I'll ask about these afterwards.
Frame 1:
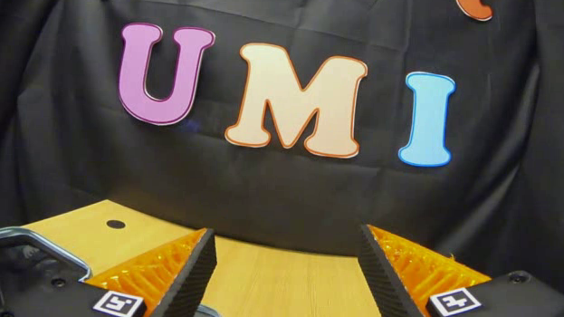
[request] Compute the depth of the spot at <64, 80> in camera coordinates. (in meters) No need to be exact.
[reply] 0.74 metres.
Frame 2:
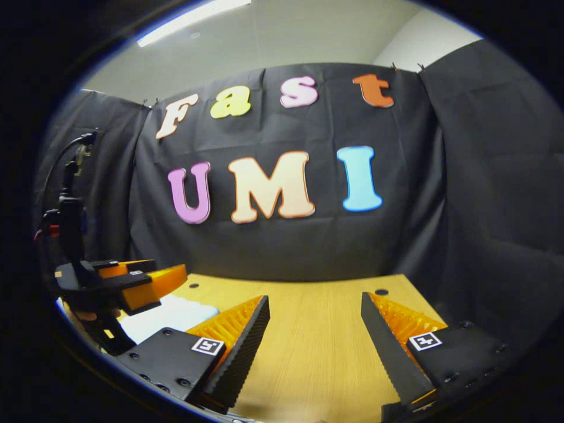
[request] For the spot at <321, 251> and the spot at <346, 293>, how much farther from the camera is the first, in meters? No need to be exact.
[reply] 0.14 metres.
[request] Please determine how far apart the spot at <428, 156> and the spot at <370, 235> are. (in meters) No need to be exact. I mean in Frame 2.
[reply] 0.56 metres.
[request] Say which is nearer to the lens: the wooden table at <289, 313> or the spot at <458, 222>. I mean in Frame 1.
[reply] The wooden table at <289, 313>.
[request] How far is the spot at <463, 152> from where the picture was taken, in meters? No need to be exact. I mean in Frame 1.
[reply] 0.79 metres.
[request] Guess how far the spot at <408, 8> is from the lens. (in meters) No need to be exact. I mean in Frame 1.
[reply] 0.75 metres.
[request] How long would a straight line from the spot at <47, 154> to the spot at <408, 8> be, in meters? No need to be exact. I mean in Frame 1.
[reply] 1.35 metres.
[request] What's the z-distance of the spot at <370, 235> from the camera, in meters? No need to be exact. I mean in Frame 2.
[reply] 0.74 metres.
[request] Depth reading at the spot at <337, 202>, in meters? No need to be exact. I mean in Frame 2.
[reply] 0.77 metres.
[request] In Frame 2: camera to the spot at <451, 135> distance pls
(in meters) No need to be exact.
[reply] 0.58 metres.
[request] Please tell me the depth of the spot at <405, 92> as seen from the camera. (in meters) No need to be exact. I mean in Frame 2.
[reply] 0.69 metres.
